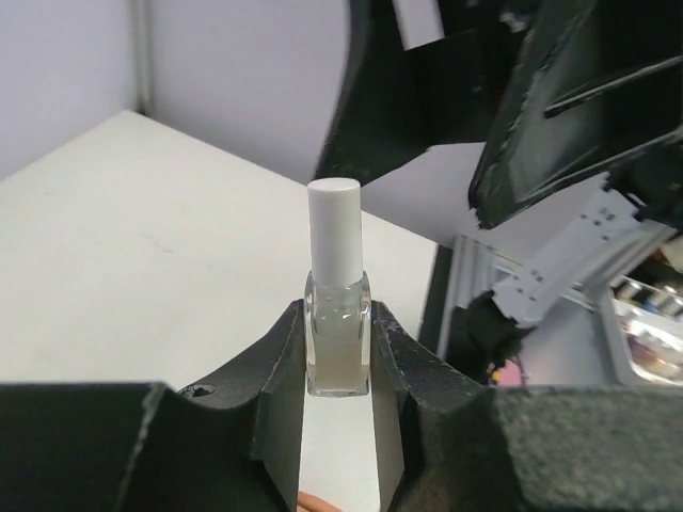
Let me know how far beyond the surface at column 655, row 496 the surface at column 304, row 355 sits along the viewing direction.
A: 9.4 cm
B: 16.2 cm
A
Report the depth value at the surface at column 134, row 266.
A: 102.3 cm
B: 171.1 cm
C: 286.1 cm
D: 61.2 cm
D
What distance is the bottle seen at column 337, row 331 from the camera at?
A: 24.9 cm
B: 6.3 cm
C: 3.2 cm
D: 12.6 cm
D
Where along the depth axis is the surface at column 282, row 140, counting from the camera?
A: 30.5 cm
B: 51.4 cm
C: 86.6 cm
C
Which is closest to the camera between the surface at column 640, row 78 and the surface at column 431, row 137?
A: the surface at column 640, row 78
B: the surface at column 431, row 137
A
What's the distance from my viewpoint to the surface at column 58, row 207?
A: 136.1 cm
B: 64.3 cm
C: 93.5 cm
B
How far off is the surface at column 134, row 266 from the bottle seen at column 337, row 331?
A: 26.7 cm
B: 57.4 cm
B
In three-dimensional space, how far apart are the surface at column 282, row 140 and the surface at column 431, row 137?
A: 16.6 cm
B: 43.4 cm
C: 70.1 cm
D: 26.8 cm
C
